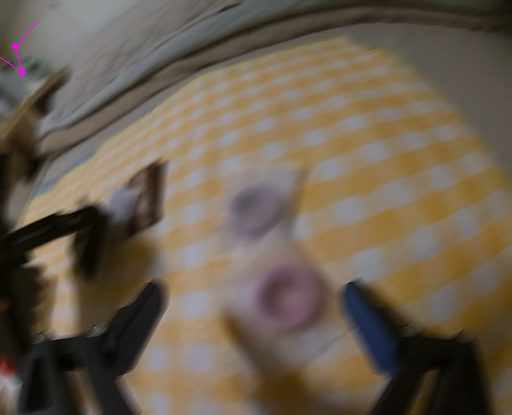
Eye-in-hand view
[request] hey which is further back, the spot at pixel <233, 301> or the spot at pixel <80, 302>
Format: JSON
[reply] {"result": "spot at pixel <80, 302>"}
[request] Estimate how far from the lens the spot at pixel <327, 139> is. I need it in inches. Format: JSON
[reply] {"result_in": 6.9}
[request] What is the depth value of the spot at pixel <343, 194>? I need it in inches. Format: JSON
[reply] {"result_in": 5.8}
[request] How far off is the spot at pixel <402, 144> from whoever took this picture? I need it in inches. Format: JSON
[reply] {"result_in": 5.8}
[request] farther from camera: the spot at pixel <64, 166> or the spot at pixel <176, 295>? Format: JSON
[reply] {"result": "spot at pixel <64, 166>"}
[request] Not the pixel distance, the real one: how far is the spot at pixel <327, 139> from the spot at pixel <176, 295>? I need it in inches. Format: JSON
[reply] {"result_in": 6.8}
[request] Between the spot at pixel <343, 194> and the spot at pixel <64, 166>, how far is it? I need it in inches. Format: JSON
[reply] {"result_in": 30.6}
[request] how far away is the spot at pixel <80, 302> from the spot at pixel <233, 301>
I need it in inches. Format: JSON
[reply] {"result_in": 8.3}
